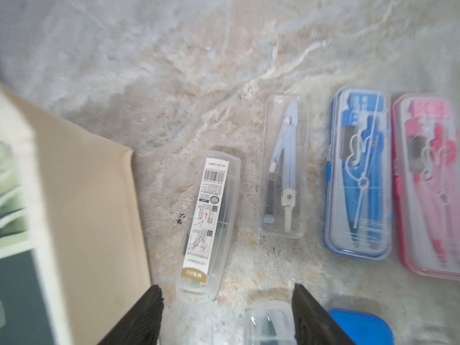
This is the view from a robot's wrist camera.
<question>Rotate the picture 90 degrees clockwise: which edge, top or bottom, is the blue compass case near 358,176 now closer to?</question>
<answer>bottom</answer>
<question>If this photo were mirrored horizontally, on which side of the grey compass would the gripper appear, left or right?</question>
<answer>right</answer>
